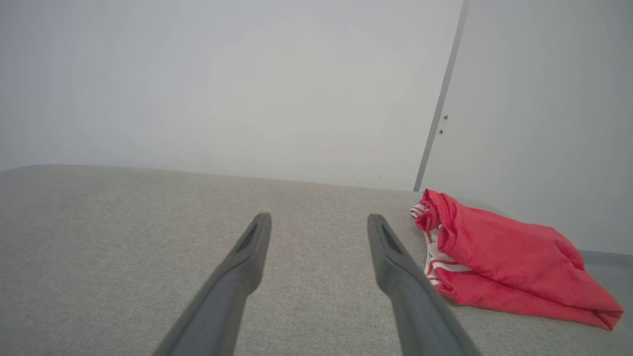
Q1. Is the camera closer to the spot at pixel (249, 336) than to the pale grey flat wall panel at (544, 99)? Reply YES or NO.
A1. YES

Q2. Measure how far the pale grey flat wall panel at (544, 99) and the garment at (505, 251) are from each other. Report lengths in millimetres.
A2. 555 mm

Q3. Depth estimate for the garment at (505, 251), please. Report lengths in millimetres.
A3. 270 mm

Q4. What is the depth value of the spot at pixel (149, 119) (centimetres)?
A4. 63.5 cm

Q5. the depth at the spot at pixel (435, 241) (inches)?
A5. 12.2 in

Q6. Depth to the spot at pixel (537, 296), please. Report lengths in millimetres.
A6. 251 mm

